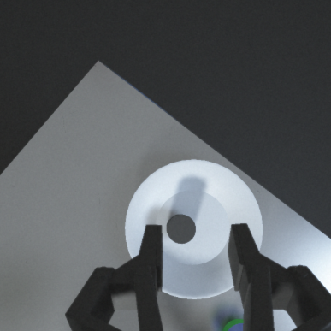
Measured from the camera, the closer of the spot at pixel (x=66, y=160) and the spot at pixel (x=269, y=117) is the spot at pixel (x=66, y=160).
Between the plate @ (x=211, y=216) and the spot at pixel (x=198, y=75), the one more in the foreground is the plate @ (x=211, y=216).
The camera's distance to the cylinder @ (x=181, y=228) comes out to 0.35 m.
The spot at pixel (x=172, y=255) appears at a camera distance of 0.37 m.
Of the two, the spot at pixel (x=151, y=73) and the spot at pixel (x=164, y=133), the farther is the spot at pixel (x=151, y=73).
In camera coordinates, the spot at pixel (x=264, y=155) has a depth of 1.18 m.
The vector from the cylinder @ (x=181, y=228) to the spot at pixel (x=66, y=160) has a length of 0.17 m.
